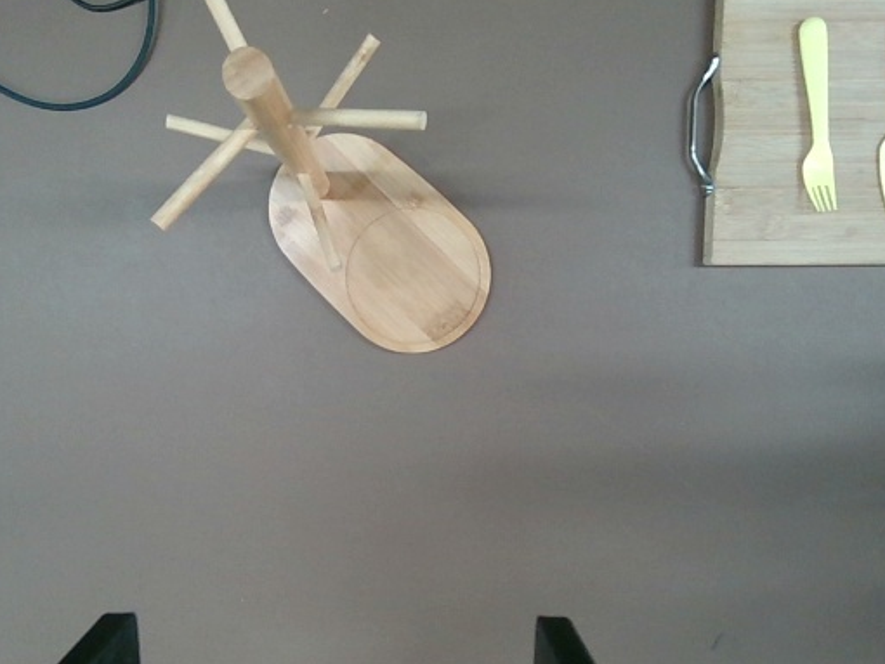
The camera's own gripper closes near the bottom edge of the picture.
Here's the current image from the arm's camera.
the thick central post near 252,80 target offset from the jaw tips: 4.9 cm left / 19.9 cm up / 16.7 cm forward.
